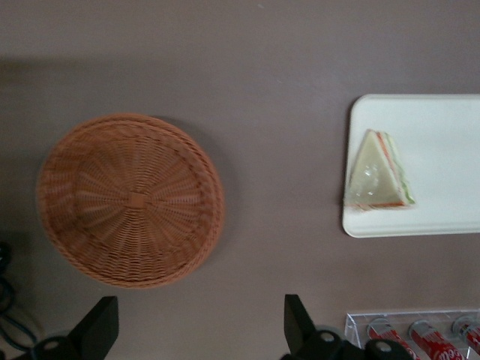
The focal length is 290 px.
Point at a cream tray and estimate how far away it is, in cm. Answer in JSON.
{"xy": [442, 149], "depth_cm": 54.4}
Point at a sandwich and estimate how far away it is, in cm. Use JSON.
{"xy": [379, 175], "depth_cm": 54.0}
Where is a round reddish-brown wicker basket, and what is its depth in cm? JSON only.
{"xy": [130, 198], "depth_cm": 50.2}
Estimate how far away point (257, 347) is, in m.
0.609
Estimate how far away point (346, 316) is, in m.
0.609
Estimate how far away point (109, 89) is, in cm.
47.5
